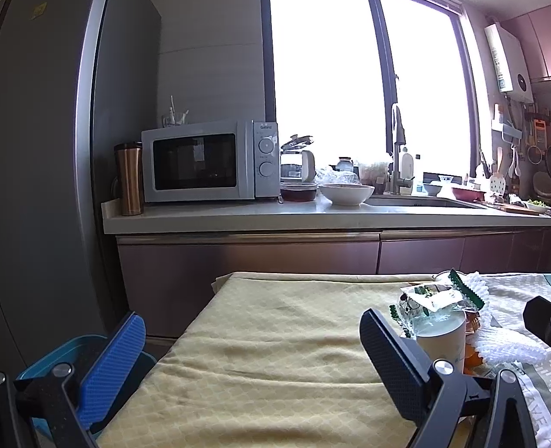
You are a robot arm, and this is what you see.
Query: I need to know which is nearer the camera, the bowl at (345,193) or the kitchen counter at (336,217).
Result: the kitchen counter
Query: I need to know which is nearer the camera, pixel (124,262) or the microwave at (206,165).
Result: pixel (124,262)
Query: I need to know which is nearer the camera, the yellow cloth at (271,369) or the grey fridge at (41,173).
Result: the yellow cloth
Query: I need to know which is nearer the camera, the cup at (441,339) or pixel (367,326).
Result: pixel (367,326)
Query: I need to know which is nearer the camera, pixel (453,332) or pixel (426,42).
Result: pixel (453,332)
